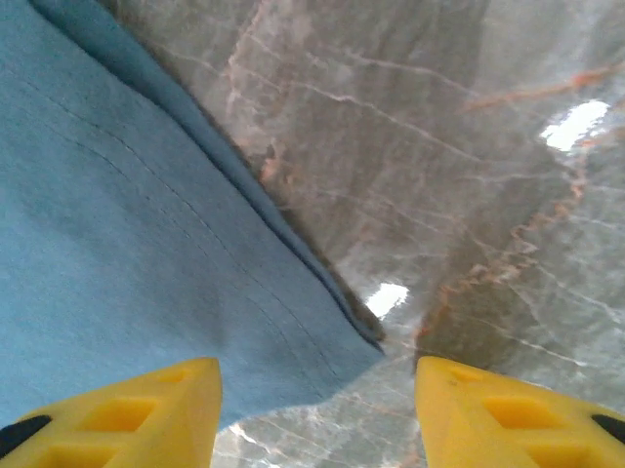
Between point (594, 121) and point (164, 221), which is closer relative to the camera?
point (594, 121)

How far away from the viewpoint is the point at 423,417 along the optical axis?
0.287ft

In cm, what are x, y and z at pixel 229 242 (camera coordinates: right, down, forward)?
(-2.0, 0.3, 8.8)

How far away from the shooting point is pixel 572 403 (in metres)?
0.067

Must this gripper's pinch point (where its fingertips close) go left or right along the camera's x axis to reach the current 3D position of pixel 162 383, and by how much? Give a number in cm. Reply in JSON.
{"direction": "left", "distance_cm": 3.1}

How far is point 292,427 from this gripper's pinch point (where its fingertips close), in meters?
0.032

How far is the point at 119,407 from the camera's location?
0.071 m

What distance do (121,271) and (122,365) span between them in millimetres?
33

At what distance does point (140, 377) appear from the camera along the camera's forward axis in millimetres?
78

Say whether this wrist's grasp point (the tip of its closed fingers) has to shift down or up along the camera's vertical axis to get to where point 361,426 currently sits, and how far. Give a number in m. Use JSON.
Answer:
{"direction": "down", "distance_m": 0.021}

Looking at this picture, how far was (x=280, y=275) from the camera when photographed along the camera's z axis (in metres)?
0.091

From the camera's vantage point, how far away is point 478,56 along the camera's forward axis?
0.212 feet

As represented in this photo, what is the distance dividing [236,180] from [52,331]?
75 mm

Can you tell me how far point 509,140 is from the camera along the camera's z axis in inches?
2.74

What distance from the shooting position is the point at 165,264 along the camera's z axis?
9.2 centimetres

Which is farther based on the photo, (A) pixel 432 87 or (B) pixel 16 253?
(B) pixel 16 253

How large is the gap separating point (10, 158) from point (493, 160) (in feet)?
0.337

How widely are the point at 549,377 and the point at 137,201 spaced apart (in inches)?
4.15

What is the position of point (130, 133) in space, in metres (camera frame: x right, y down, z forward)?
(-0.039, -0.020, 0.079)

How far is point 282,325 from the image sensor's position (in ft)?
0.318

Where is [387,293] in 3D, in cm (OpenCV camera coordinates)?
(1.6, 1.5, 8.8)

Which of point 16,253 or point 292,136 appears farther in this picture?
point 16,253

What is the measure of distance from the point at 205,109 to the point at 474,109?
0.051 m

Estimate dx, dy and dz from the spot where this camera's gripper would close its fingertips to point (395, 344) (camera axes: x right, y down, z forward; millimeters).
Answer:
(19, -7, 1)
